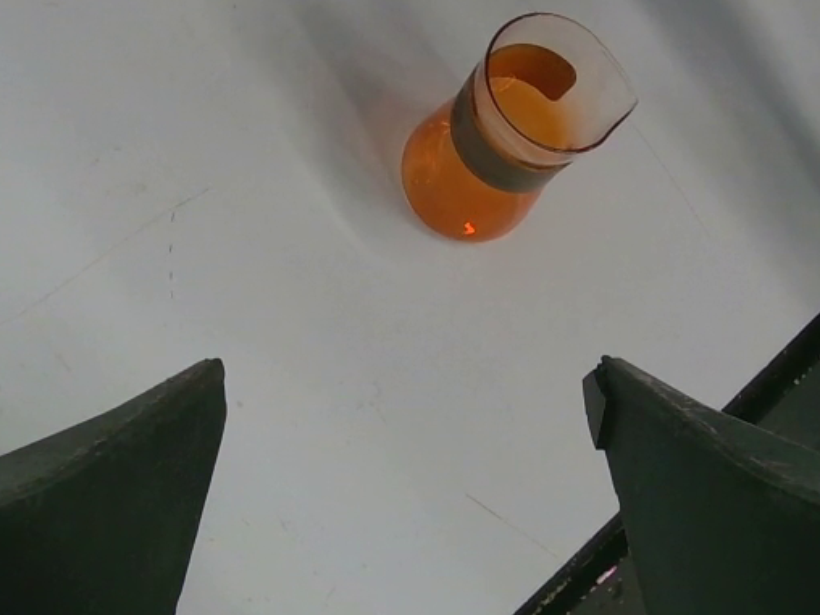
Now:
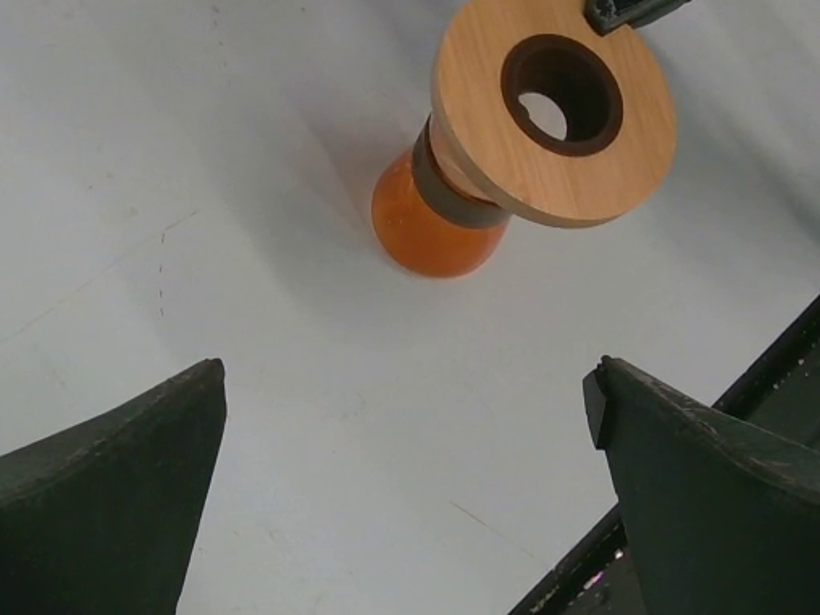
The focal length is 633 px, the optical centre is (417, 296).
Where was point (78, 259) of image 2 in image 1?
[84, 236]
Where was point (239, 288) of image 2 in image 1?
[253, 270]
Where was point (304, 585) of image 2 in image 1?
[317, 576]
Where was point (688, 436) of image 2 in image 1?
on the gripper
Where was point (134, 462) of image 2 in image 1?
on the gripper
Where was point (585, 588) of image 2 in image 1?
[597, 582]
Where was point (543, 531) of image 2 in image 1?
[557, 525]
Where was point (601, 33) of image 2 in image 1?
moved
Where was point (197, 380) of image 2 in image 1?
on the gripper
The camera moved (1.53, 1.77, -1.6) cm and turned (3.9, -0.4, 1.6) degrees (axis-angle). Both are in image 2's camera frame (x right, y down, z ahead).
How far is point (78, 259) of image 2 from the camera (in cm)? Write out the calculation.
Match in image 1: (84, 236)
Lens distortion: small
With the camera's turn undone = (84, 236) rotated by (-3.9, 0.4, -1.6) degrees = (90, 289)
Parallax in y = 289 − 259 = 30 px
Pixels from centre = 289 − 296 = -7 px
Depth = (focal length × move down − pixels from centre × move ahead) ÷ parallax = (633 × 1.77 − (-7) × (-1.6)) ÷ 30 = (1120.41 − 11.2) ÷ 30 = 1109.21 ÷ 30 = 37.0 cm
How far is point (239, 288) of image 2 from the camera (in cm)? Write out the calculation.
Match in image 1: (253, 270)
Lens distortion: small
With the camera's turn undone = (253, 270) rotated by (-3.9, 0.4, -1.6) degrees = (258, 318)
Parallax in y = 318 − 288 = 30 px
Pixels from centre = 318 − 296 = 22 px
Depth = (focal length × move down − pixels from centre × move ahead) ÷ parallax = (633 × 1.77 − 22 × (-1.6)) ÷ 30 = (1120.41 − (-35.2)) ÷ 30 = 1155.61 ÷ 30 = 38.5 cm
